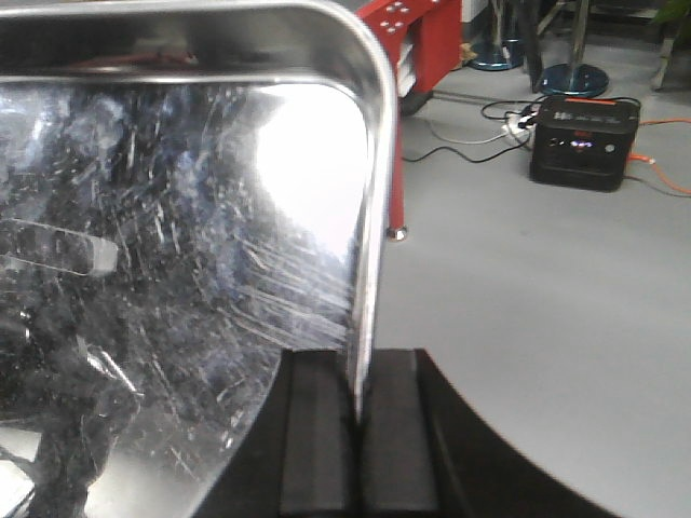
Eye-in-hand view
Query: How far does the camera sit from the point at (340,271), in centimetres?
Result: ~15.3 cm
Query: does the silver tray seen at (173,216) exceed 28 cm in distance from the camera
Result: no
Query: Camera distance of the point at (337,372), in centimetres?
Result: ~11.1 cm
Query: The point at (162,486) is how far from the camera, in centimetres?
Result: ~17.0 cm
Query: camera to the point at (290,421) distance pls
Measure in centimetres.
Result: ~9.5 cm
Query: how far away is the point at (290,421) from the silver tray seen at (173,216)
Measure in centimetres.
Result: ~9.3 cm
Query: quick check: the point at (174,56) or the point at (382,203) closer to cam?
Result: the point at (382,203)
